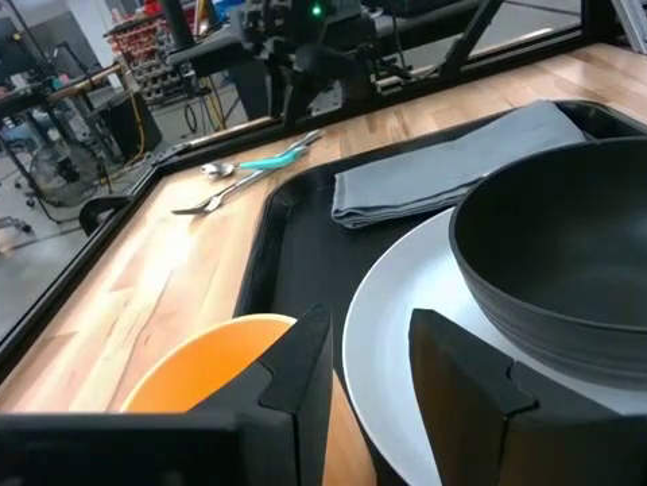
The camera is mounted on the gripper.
Next: the spot at pixel x=329, y=257 or the cup seen at x=206, y=365, which is closer to the camera?
A: the cup seen at x=206, y=365
B: the spot at pixel x=329, y=257
A
Which one is more distant from the lens: the spot at pixel x=632, y=336 or the spot at pixel x=116, y=158?
A: the spot at pixel x=116, y=158
B: the spot at pixel x=632, y=336
A
Now determine: the spot at pixel x=570, y=375 or the spot at pixel x=69, y=350, which is farther from the camera?
A: the spot at pixel x=69, y=350
B: the spot at pixel x=570, y=375
A
What is the distance between the camera and the spot at pixel x=336, y=262?
A: 14.6 in
B: 8.4 in
A
How far is the cup seen at x=206, y=365 to the spot at pixel x=116, y=158?
A: 73.0 in
B: 156.1 in
B
Quick one: depth of the spot at pixel x=28, y=226?
A: 91.8 in
B: 137.4 in
B
